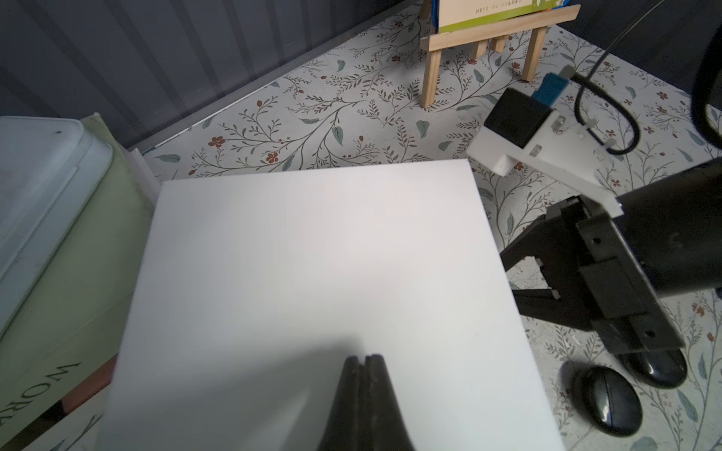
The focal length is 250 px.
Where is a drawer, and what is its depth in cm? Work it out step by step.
Location: (312, 254)
Opposite edges: (131, 305), (516, 305)
Size in pixels = 516 - 131 = 385 px
True size ≈ 16.2 cm
Distance = focal length * true size / size in pixels = 250 * 16.2 / 385 = 10.5 cm
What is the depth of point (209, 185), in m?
0.128
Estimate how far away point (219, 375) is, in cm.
9.5
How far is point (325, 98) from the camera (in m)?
0.364
